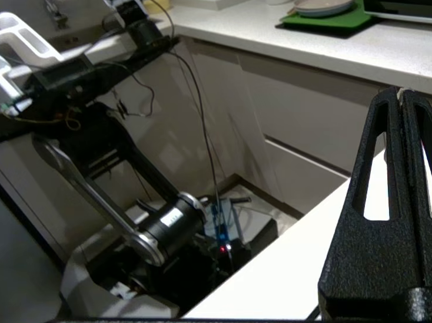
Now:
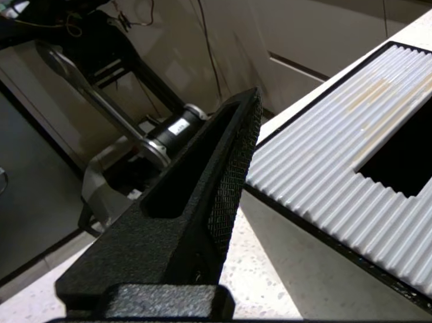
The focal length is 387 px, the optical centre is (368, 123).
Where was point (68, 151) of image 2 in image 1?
[51, 242]
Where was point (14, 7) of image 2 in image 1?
[16, 106]
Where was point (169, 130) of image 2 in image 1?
[162, 221]
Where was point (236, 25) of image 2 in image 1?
[233, 108]
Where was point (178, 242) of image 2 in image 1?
on the gripper
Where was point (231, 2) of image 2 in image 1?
[228, 86]
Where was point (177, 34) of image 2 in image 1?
[173, 117]
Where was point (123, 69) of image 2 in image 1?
[118, 158]
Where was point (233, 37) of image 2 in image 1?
[228, 119]
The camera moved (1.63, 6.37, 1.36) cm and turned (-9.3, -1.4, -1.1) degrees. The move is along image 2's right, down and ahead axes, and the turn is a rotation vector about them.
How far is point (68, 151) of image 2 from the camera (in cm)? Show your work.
Same point in image 1: (51, 242)
Lens distortion: too large to triangulate
Estimated depth ≈ 137.3 cm
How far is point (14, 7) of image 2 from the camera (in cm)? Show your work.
Same point in image 1: (16, 106)
Lens distortion: too large to triangulate
Estimated depth ≈ 85.7 cm
